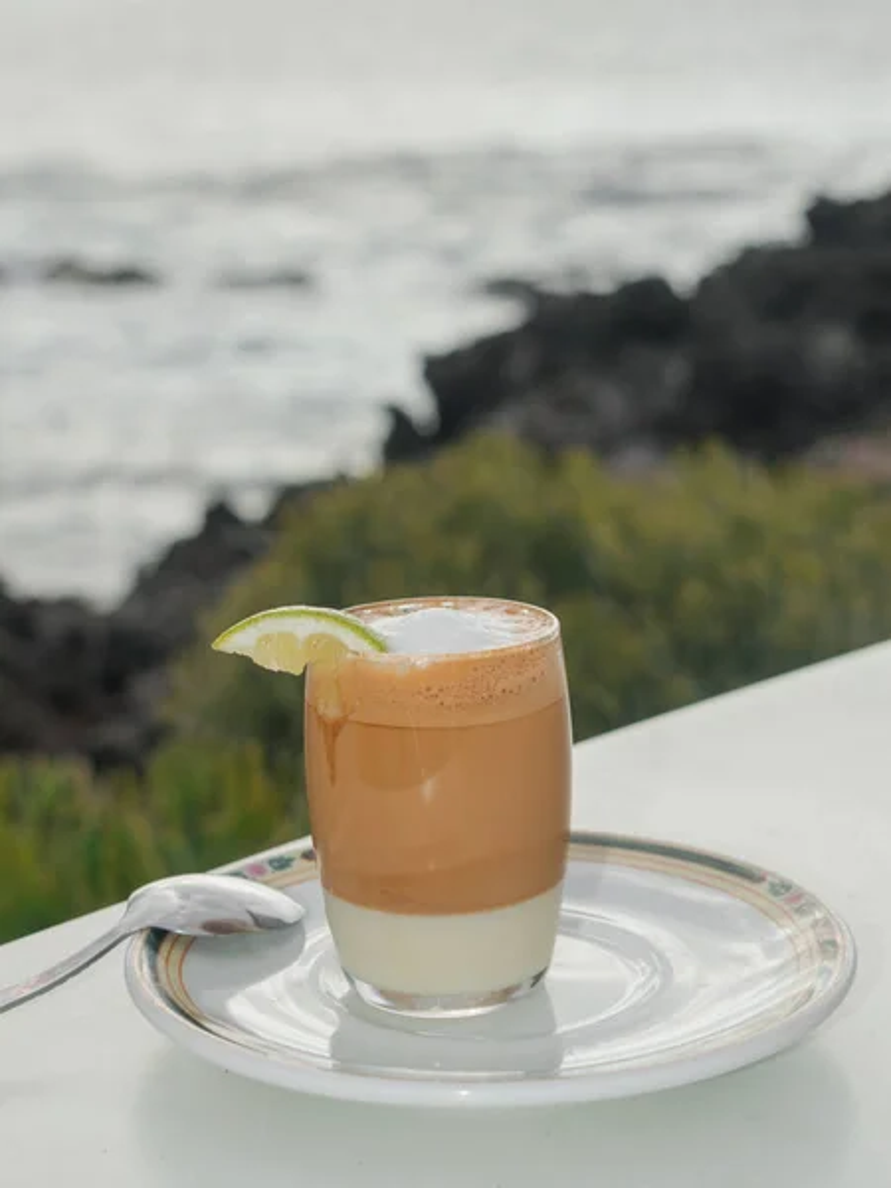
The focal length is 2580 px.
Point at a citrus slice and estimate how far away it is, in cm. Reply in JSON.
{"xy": [299, 638], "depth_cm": 54.9}
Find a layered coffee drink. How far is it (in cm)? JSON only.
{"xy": [444, 800], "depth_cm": 54.5}
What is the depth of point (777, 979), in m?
0.537
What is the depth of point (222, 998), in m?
0.539
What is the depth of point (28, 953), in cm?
58.9
